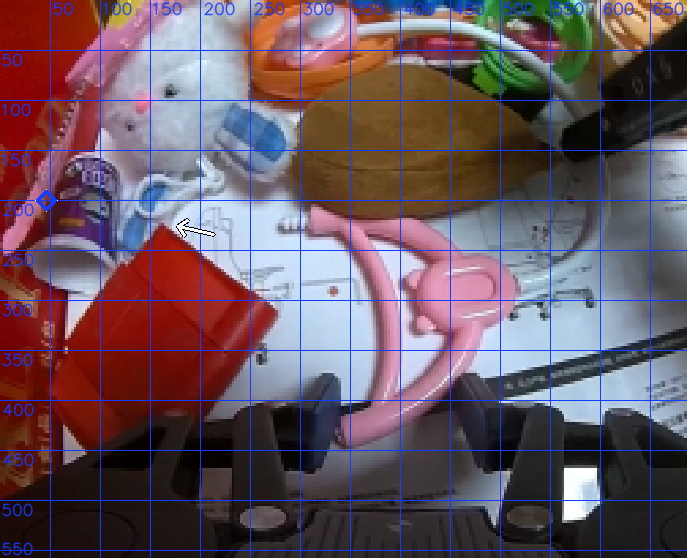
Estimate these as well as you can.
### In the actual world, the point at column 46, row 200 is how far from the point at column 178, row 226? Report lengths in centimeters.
7.6 cm.

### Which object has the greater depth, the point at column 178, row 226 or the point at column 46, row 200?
The point at column 178, row 226.

